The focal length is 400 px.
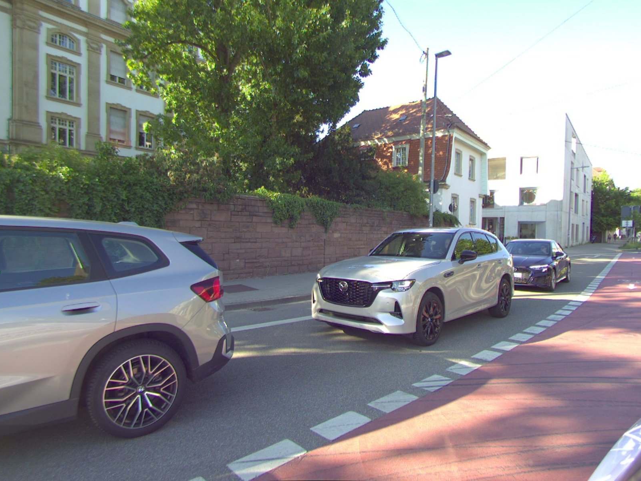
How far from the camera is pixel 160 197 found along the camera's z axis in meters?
9.78

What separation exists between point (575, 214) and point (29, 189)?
53.3 m

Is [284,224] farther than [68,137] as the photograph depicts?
No

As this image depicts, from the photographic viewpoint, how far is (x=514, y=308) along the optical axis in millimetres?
8321

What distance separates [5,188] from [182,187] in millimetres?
3591

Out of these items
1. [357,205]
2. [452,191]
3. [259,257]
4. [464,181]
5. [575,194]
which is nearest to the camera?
[259,257]

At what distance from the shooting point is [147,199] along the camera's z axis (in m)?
9.49

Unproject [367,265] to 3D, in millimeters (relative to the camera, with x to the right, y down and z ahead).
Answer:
(692, 358, 5790)

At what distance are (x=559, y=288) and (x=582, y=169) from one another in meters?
49.7

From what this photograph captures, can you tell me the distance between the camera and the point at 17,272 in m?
3.15

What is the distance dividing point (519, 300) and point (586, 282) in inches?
191

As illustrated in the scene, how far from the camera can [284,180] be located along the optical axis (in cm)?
1729

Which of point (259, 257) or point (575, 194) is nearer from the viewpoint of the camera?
point (259, 257)

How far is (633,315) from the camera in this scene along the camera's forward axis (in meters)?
7.61

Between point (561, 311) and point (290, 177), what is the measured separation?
423 inches

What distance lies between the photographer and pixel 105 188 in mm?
9031

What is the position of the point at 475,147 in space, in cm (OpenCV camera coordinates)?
(1182, -681, 3027)

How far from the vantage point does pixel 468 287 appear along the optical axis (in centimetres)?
642

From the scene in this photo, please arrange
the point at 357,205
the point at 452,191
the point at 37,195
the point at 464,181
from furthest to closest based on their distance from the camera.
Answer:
the point at 464,181 → the point at 452,191 → the point at 357,205 → the point at 37,195

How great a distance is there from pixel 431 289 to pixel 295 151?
9507 mm

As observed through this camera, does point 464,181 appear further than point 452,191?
Yes

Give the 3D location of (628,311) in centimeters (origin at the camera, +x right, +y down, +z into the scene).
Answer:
(619, 137, 804)

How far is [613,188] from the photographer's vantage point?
65.3 meters
